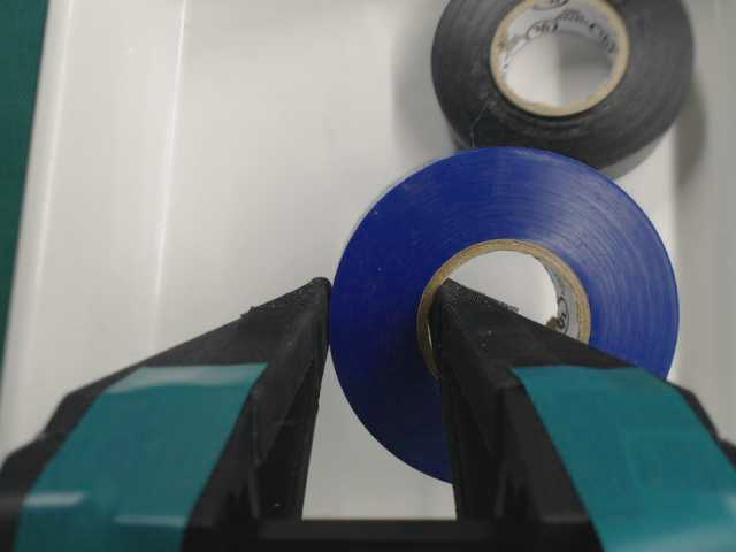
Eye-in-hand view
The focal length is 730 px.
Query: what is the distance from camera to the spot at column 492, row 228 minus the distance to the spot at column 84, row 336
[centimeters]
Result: -8.5
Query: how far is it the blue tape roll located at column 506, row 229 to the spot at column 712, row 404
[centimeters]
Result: 9.5
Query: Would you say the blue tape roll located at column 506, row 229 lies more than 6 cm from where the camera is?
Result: Yes
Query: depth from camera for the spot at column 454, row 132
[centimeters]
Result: 20.8
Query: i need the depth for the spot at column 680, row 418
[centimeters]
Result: 7.7
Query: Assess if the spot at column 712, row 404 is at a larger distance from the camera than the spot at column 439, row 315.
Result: Yes
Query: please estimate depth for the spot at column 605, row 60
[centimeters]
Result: 20.3
